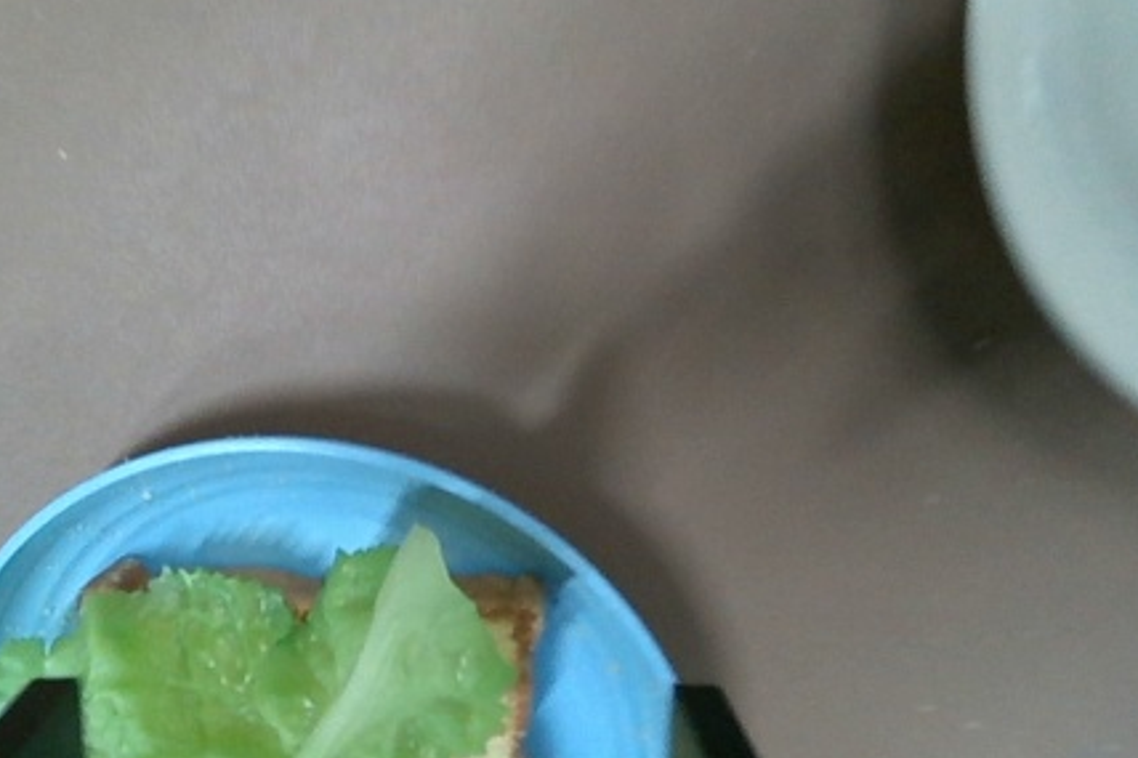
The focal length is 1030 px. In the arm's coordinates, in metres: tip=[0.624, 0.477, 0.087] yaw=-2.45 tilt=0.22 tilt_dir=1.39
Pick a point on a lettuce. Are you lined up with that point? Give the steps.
Lettuce: at (275, 751)
Where the gripper would land: (459, 516)
Offset right in the image: about -0.039 m
Offset up in the image: about -0.050 m
Image right, in the arm's axes = (cos(yaw), sin(yaw)) = (cos(-2.45), sin(-2.45)) = (-0.770, -0.638)
Image up, in the arm's axes = (-sin(yaw), cos(yaw)) = (0.638, -0.770)
Move = offset right * image right + offset up * image up = -0.039 * (-0.770, -0.638) + (-0.050) * (0.638, -0.770) = (-0.002, 0.063) m
Target = tip + move = (0.624, 0.477) + (-0.002, 0.063) = (0.622, 0.540) m
Length of the move = sqrt((-0.002)^2 + 0.063^2) = 0.063 m
Lined up (within 0.02 m)? 0.063 >= 0.02, so no
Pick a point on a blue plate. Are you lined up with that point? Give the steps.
Blue plate: at (269, 504)
Where the gripper would land: (459, 516)
Offset right in the image: about -0.048 m
Offset up in the image: about -0.003 m
Image right, in the arm's axes = (cos(yaw), sin(yaw)) = (cos(-2.45), sin(-2.45)) = (-0.770, -0.638)
Image up, in the arm's axes = (-sin(yaw), cos(yaw)) = (0.638, -0.770)
Move = offset right * image right + offset up * image up = -0.048 * (-0.770, -0.638) + (-0.003) * (0.638, -0.770) = (0.035, 0.033) m
Target = tip + move = (0.624, 0.477) + (0.035, 0.033) = (0.659, 0.510) m
Length of the move = sqrt(0.035^2 + 0.033^2) = 0.048 m
Lined up (within 0.02 m)? 0.048 >= 0.02, so no
